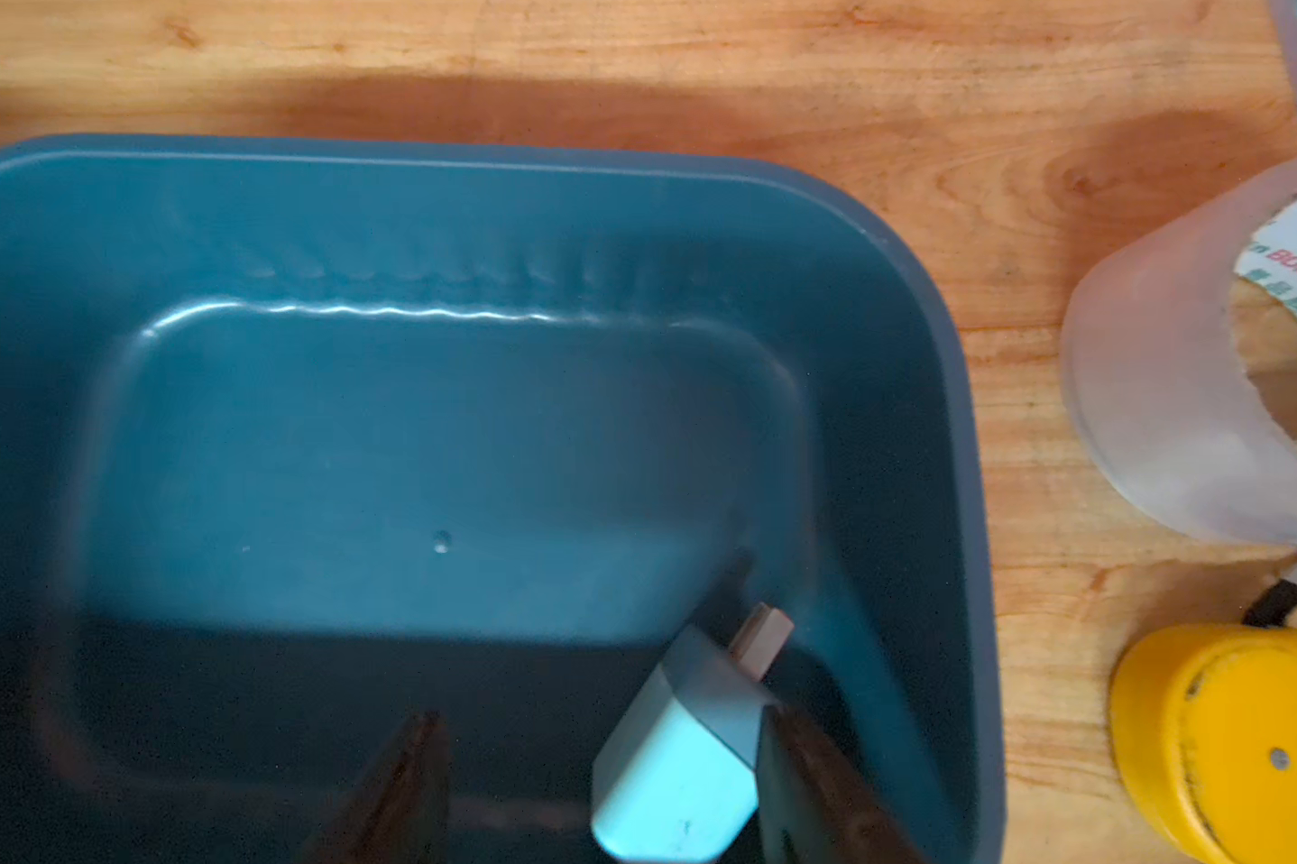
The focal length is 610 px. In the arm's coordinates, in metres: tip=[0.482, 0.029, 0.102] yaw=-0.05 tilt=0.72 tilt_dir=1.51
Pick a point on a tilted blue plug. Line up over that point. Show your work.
Tilted blue plug: at (680, 796)
Spot straight below the gripper: (602, 661)
Error right in the picture ≈ 0.017 m
Error up in the picture ≈ -0.019 m
Picture right, in the arm's axes = (cos(yaw), sin(yaw)) = (cos(-0.05), sin(-0.05)) = (0.999, -0.050)
Picture up, in the arm's axes = (-sin(yaw), cos(yaw)) = (0.050, 0.999)
Move = error right × picture right + error up × picture up = 0.017 × (0.999, -0.050) + (-0.019) × (0.050, 0.999) = (0.016, -0.020) m
Target = tip + move = (0.482, 0.029) + (0.016, -0.020) = (0.498, 0.009) m
Distance to move = √(0.016² + (-0.020)²) = 0.026 m
Lined up before moving (within 0.02 m)? 0.026 ≥ 0.02, so no
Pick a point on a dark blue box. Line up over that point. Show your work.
Dark blue box: at (411, 222)
Spot straight below the gripper: (602, 661)
Error right in the picture ≈ -0.049 m
Error up in the picture ≈ 0.104 m
Picture right, in the arm's axes = (cos(yaw), sin(yaw)) = (cos(-0.05), sin(-0.05)) = (0.999, -0.050)
Picture up, in the arm's axes = (-sin(yaw), cos(yaw)) = (0.050, 0.999)
Move = error right × picture right + error up × picture up = -0.049 × (0.999, -0.050) + 0.104 × (0.050, 0.999) = (-0.044, 0.106) m
Target = tip + move = (0.482, 0.029) + (-0.044, 0.106) = (0.438, 0.135) m
Distance to move = √((-0.044)² + 0.106²) = 0.115 m
Lined up before moving (within 0.02 m)? 0.115 ≥ 0.02, so no
